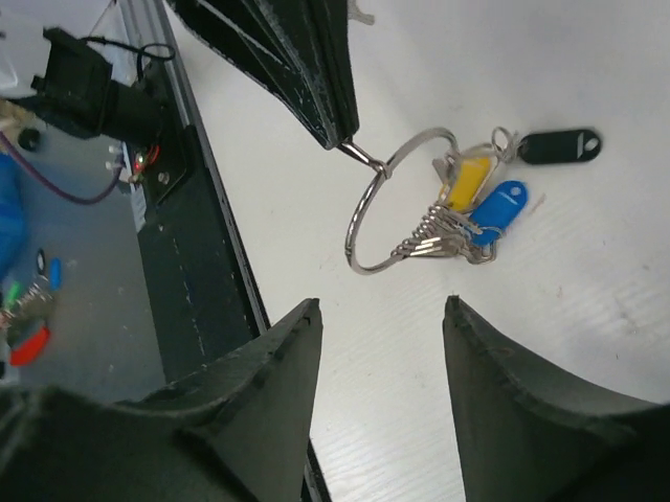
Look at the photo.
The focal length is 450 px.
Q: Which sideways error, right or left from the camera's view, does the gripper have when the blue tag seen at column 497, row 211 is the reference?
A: left
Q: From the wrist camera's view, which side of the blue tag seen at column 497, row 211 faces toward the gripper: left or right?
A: left
